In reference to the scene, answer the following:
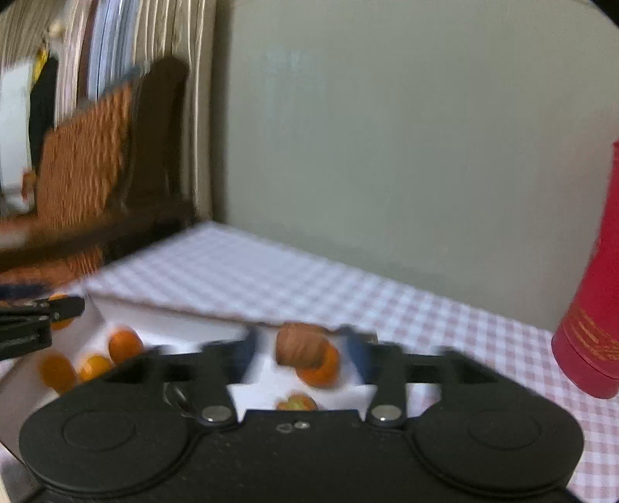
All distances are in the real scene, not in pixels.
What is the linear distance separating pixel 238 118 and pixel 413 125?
0.361 m

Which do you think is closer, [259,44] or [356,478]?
[356,478]

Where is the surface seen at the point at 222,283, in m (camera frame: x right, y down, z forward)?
(-0.115, 0.031, 0.400)

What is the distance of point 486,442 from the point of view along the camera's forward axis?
4.0 centimetres

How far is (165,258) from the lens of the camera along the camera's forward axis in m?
0.458

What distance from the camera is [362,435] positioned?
5.1 centimetres

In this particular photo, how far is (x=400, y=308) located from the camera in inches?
14.52

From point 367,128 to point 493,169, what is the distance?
0.666 ft

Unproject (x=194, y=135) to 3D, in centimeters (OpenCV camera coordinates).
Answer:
(-23.6, -27.4, 54.9)

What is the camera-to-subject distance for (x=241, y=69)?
1.616 ft

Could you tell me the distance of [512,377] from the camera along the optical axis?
0.241 meters

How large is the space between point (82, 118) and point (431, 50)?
1048 mm

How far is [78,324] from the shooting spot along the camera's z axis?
24.9cm

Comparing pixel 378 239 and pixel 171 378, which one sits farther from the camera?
pixel 378 239

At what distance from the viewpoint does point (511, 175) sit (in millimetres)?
311

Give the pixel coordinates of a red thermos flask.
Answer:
[592,310]

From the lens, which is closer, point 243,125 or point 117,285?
point 117,285

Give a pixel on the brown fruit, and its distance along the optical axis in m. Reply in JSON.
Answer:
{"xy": [300, 344], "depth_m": 0.131}

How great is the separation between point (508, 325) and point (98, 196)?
0.824 meters
